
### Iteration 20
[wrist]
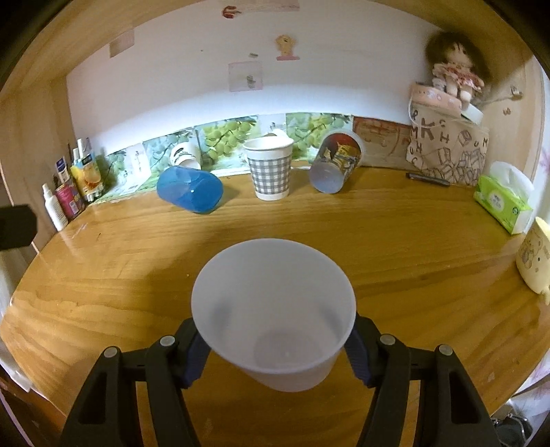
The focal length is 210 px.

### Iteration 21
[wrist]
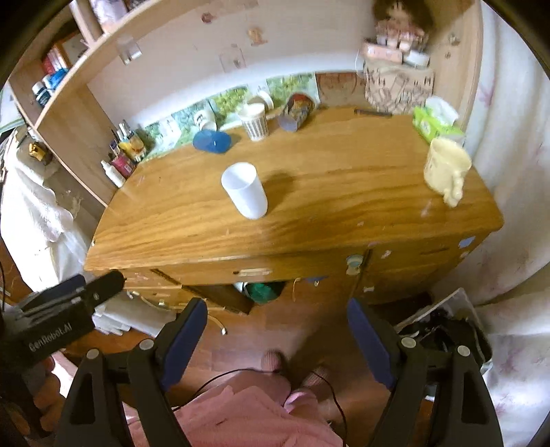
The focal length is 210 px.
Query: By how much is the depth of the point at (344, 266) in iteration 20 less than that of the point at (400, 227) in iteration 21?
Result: 10.7 centimeters
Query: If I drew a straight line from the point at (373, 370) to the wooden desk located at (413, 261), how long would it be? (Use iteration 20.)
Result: approx. 17.6 centimeters
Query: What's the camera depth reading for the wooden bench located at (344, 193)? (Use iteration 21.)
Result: approx. 36.5 centimeters
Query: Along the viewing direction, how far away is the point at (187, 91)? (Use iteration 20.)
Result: approx. 34.8 centimeters
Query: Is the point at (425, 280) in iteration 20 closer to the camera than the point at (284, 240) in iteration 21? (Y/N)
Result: Y
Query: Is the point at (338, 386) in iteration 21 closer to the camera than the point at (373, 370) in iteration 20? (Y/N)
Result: N
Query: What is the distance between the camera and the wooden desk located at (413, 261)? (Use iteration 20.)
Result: approx. 19.6 centimeters
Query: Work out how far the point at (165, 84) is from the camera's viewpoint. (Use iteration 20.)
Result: approx. 32.6 centimeters
